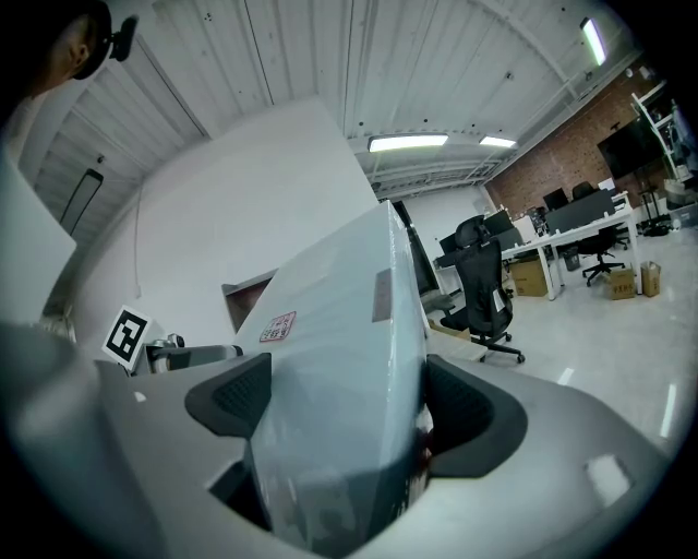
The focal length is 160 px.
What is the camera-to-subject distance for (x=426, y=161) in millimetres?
2647

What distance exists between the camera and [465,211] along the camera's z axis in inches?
148.45

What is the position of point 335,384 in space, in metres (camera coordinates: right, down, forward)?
(-0.006, 0.049, 0.067)

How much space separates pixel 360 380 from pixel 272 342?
0.268 feet

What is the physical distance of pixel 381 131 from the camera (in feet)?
5.812

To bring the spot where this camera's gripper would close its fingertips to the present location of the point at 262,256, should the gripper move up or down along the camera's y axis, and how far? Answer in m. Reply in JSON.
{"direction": "up", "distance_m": 0.169}

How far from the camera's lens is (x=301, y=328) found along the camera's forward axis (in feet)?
0.351

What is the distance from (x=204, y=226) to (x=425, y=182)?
427.9 centimetres

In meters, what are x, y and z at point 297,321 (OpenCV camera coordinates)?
(-0.037, 0.032, 0.113)

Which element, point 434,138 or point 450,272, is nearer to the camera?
point 434,138

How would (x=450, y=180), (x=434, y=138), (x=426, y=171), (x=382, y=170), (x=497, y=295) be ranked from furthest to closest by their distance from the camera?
(x=450, y=180) > (x=426, y=171) > (x=382, y=170) > (x=434, y=138) > (x=497, y=295)

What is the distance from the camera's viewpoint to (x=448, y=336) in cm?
66.1

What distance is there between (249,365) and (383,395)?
0.062 metres

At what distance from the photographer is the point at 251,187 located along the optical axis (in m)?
0.883

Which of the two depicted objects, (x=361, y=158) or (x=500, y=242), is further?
(x=361, y=158)

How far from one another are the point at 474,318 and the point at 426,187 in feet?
11.934

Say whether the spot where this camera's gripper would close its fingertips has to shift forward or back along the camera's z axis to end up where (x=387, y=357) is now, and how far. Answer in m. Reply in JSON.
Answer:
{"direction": "back", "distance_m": 0.043}

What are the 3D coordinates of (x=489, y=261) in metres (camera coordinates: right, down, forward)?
(1.054, -0.118, 1.015)

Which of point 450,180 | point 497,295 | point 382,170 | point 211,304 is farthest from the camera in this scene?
point 450,180

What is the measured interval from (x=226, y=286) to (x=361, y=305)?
0.884 metres

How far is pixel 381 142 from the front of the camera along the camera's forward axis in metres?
1.498

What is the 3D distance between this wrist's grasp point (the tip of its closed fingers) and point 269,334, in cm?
5.9

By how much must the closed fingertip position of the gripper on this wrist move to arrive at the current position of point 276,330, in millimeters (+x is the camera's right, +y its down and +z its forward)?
(-50, -11, 14)

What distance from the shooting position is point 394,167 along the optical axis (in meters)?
2.571

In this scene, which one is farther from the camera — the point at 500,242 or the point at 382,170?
the point at 382,170

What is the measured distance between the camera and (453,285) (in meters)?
3.503

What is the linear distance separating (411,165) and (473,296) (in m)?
2.742
